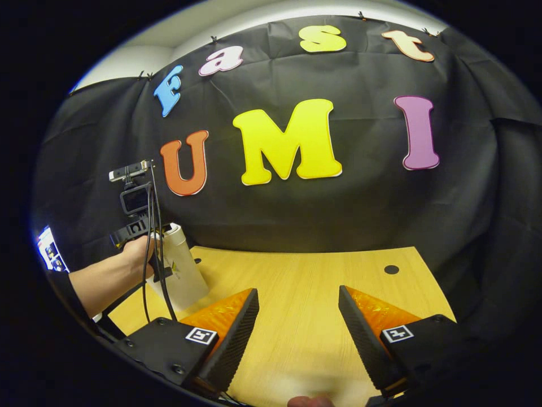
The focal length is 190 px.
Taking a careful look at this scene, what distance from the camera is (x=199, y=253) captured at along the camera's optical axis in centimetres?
84.7

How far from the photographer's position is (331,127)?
51.3 centimetres

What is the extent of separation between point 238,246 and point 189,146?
1.843ft

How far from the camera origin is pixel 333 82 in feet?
1.534

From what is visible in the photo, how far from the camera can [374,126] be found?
0.463 meters

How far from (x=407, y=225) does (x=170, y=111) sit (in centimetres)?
121.1

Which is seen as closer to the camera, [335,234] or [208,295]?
[208,295]

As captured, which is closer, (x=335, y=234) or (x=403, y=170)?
(x=403, y=170)

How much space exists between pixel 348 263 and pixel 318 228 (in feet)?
0.642

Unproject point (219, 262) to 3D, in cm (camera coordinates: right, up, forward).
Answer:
(-24.1, -29.3, 75.5)

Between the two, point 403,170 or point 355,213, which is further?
point 355,213

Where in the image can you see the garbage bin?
[181, 270]

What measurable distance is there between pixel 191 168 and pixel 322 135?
56.2cm

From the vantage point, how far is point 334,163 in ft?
1.793

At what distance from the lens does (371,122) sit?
0.463 meters

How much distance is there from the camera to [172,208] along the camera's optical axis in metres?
0.842

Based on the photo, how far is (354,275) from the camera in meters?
0.531

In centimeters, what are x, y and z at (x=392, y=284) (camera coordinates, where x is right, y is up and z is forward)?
(37.9, -29.6, 42.6)
